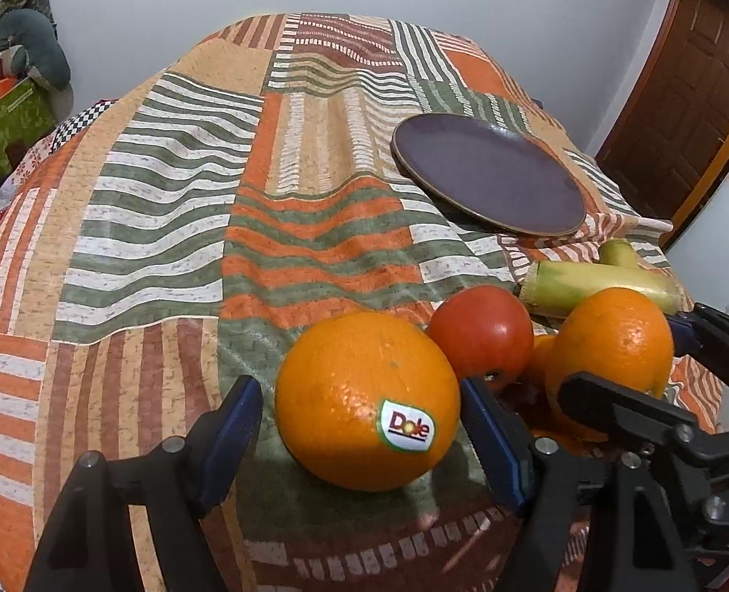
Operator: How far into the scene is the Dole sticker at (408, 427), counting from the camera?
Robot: That's 3.4 in.
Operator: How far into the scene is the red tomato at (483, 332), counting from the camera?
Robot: That's 4.9 in.
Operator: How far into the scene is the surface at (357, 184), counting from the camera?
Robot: That's 8.2 in.
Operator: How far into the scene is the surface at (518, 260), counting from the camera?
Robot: That's 8.0 in.
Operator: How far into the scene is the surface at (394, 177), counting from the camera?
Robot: That's 9.1 in.
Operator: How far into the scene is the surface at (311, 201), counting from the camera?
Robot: That's 8.6 in.
